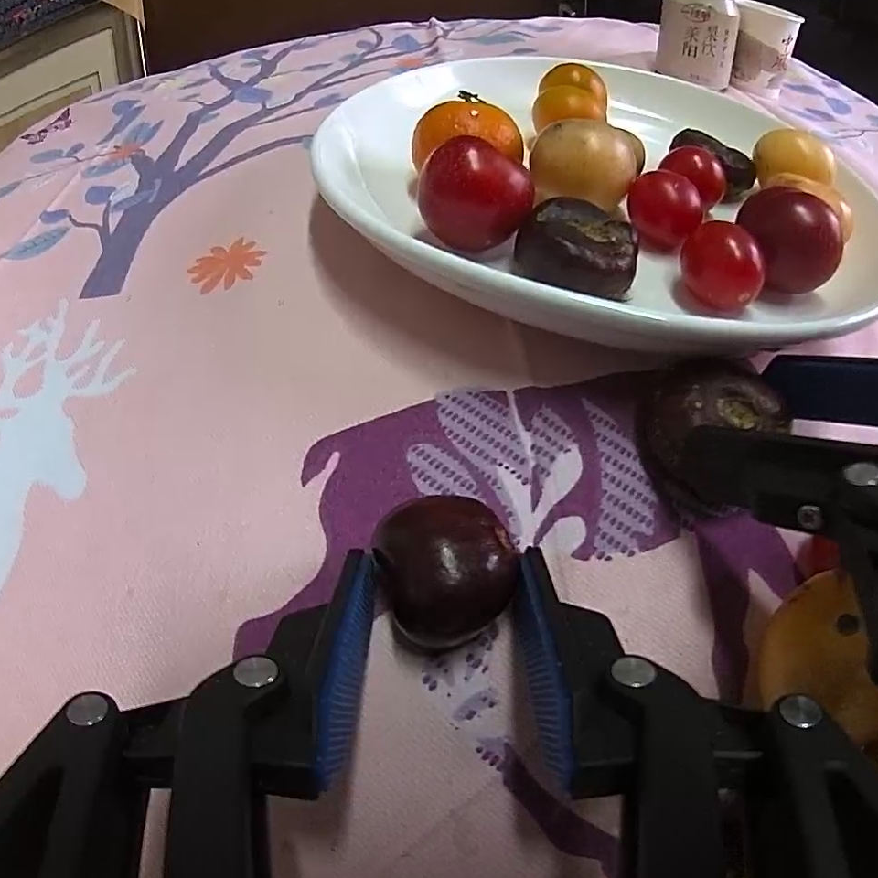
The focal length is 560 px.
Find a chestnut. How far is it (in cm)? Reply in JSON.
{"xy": [447, 570], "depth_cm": 11.0}
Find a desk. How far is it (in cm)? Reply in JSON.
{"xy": [86, 394], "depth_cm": 16.9}
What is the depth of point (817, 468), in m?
0.093
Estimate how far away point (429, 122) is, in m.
0.195
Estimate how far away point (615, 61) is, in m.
0.392
